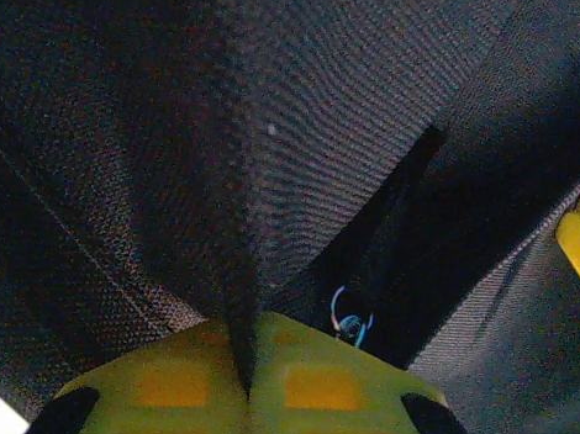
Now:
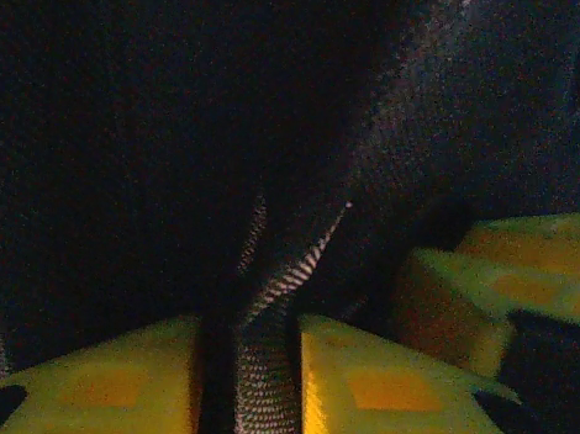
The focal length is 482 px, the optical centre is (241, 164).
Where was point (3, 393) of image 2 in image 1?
on the gripper
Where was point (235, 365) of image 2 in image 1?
moved
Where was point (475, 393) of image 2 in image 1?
on the gripper
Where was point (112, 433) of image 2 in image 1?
on the gripper
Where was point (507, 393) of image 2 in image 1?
on the gripper
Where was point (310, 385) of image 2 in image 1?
on the gripper
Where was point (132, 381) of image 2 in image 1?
on the gripper
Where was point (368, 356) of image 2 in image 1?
on the gripper
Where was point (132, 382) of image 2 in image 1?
on the gripper
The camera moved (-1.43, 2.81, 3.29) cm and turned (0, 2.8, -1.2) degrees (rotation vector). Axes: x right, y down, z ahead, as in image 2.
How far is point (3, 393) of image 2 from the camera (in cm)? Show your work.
Match in image 1: it moves with the camera, so can't triangulate
Depth by eye ≈ 6.2 cm
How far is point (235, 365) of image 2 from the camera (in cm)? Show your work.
Match in image 1: it moved, so can't triangulate
Depth by eye ≈ 7.7 cm
